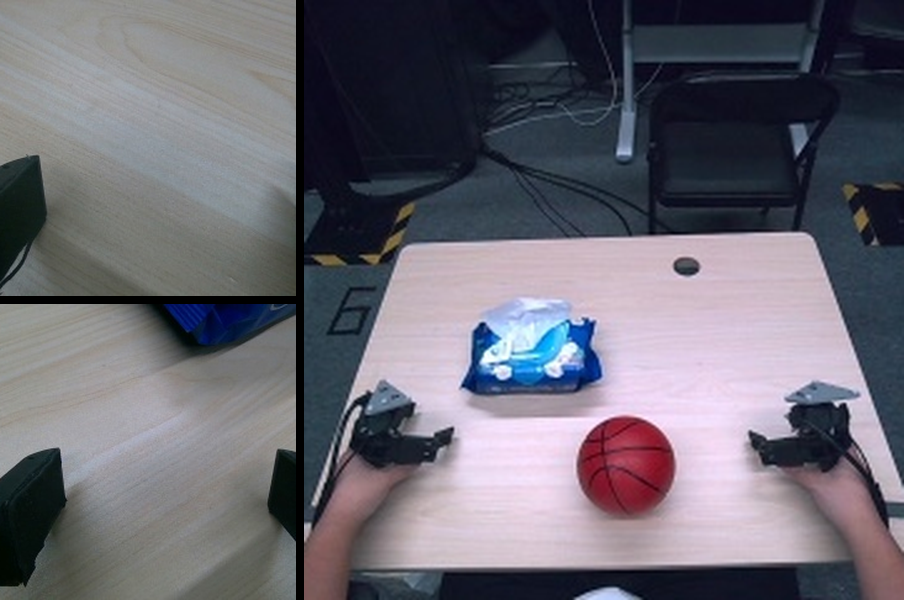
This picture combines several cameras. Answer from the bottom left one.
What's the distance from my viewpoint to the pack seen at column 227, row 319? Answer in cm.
12.6 cm
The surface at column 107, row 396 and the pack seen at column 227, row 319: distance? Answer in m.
0.067 m
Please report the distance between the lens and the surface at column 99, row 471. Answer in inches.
4.3 in
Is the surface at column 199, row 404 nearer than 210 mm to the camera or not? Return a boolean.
True
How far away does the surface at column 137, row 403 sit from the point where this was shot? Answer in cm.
12.8 cm
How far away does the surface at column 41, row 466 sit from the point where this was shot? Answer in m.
0.079 m
